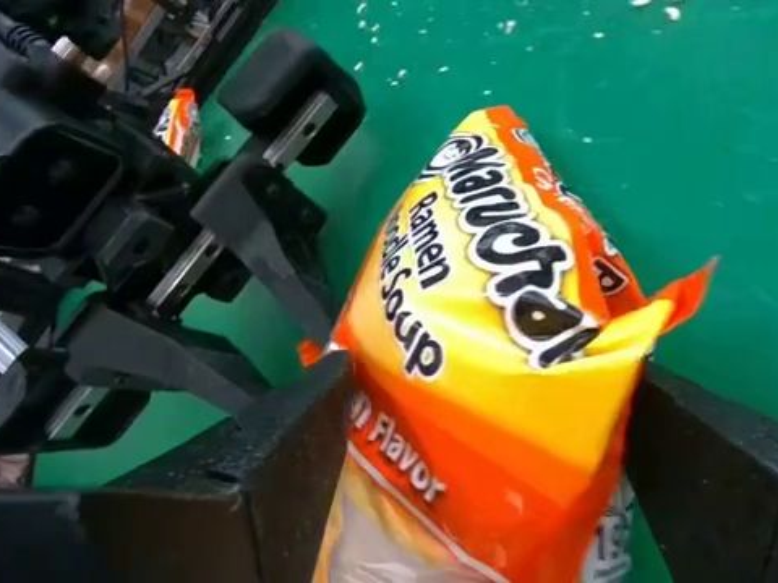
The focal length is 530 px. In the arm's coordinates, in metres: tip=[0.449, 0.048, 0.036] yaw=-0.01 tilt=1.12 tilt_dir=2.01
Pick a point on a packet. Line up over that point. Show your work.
Packet: at (493, 326)
Going straight down, the gripper lands at: (491, 381)
Gap right in the picture ≈ 0.014 m
Gap up in the picture ≈ 0.000 m
Picture right, in the arm's axes = (cos(yaw), sin(yaw)) = (cos(-0.01), sin(-0.01)) = (1.000, -0.010)
Picture up, in the arm's axes = (-sin(yaw), cos(yaw)) = (0.010, 1.000)
Move = gap right × picture right + gap up × picture up = 0.014 × (1.000, -0.010) + 0.000 × (0.010, 1.000) = (0.014, 0.000) m
New position = tip + move = (0.449, 0.048) + (0.014, 0.000) = (0.463, 0.048) m
Distance to move = √(0.014² + 0.000²) = 0.014 m
Lined up before moving (within 0.02 m)? 0.014 < 0.02, so yes
